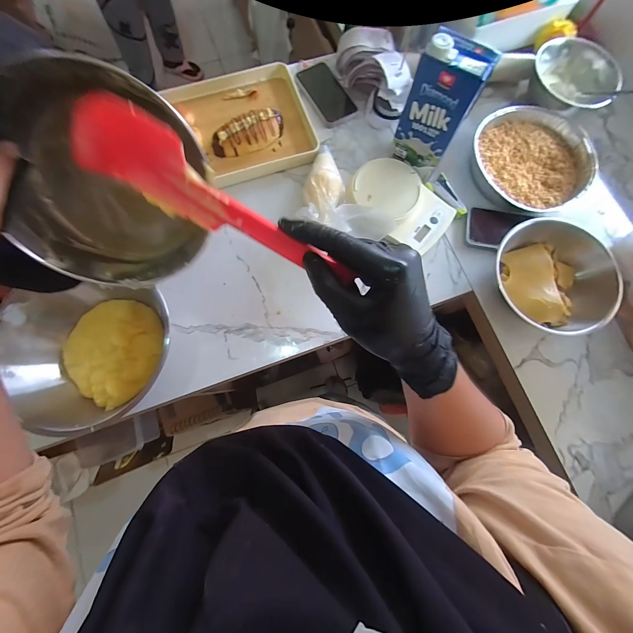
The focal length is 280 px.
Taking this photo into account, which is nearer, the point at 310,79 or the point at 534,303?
the point at 534,303

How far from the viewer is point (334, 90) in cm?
59.5

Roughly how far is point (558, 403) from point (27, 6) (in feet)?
8.195

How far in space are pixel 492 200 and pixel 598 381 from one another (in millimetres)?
363

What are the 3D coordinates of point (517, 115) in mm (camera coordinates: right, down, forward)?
(403, -403, 564)

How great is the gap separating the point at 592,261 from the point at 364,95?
1.701 feet

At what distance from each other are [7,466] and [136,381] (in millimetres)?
201

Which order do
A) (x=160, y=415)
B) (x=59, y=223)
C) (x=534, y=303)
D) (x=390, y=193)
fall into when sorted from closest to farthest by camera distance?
(x=59, y=223) → (x=534, y=303) → (x=390, y=193) → (x=160, y=415)

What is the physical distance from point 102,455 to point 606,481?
3.997ft

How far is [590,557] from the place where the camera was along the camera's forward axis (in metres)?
0.146

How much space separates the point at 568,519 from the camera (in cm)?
17.6

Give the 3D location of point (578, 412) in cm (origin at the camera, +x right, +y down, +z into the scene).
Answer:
(42.9, 15.7, 45.9)

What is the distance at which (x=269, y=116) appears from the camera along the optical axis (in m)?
0.533

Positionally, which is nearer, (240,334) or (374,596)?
(374,596)

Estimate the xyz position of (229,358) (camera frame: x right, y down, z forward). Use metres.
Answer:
(-0.146, 0.071, 0.473)

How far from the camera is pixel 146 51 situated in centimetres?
141.8

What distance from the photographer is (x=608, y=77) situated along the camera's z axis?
54.7cm

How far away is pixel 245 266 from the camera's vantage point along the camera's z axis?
50.8cm

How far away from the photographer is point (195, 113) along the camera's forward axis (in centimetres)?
55.2

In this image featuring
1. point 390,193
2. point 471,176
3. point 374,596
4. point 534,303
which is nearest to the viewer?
point 374,596

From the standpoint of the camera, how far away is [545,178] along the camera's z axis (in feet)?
1.783

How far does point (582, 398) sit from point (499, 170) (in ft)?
1.419

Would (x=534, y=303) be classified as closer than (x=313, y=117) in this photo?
Yes
